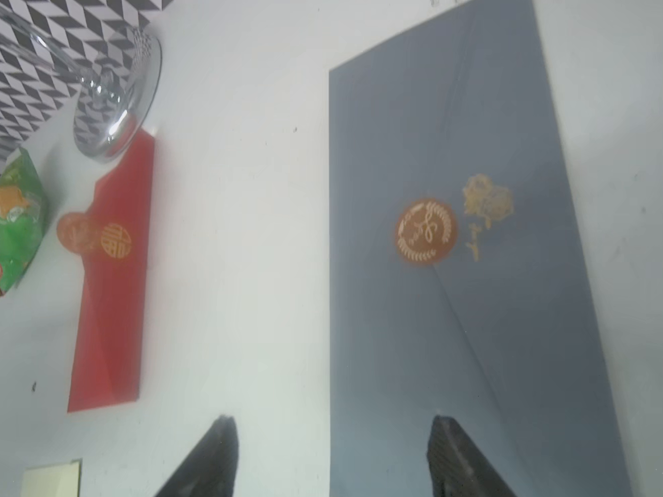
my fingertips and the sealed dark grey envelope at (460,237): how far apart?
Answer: ~3.8 in
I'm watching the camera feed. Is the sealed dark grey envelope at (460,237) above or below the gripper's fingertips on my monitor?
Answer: above
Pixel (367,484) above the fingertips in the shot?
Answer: no
